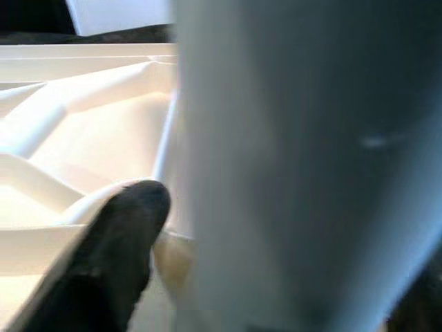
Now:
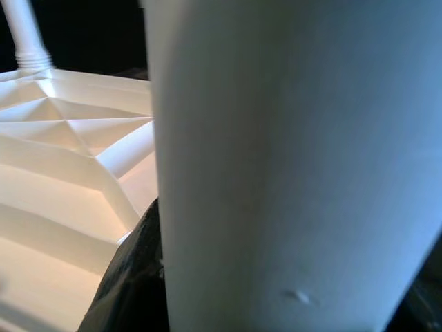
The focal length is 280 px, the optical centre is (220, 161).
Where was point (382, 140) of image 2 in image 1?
out of view
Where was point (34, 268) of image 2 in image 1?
out of view
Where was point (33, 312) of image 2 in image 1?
out of view
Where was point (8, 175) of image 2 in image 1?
out of view
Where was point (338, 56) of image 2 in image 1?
out of view
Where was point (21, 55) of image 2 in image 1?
out of view
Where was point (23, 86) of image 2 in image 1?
out of view
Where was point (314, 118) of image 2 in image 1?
out of view
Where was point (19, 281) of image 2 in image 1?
out of view
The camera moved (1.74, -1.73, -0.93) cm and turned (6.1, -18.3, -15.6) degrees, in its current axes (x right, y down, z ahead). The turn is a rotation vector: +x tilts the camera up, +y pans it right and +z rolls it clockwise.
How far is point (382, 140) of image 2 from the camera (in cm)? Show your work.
In image 1: out of view, so can't triangulate
Depth ≈ 4.6 cm
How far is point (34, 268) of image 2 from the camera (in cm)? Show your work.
In image 1: out of view, so can't triangulate
Depth ≈ 14.2 cm
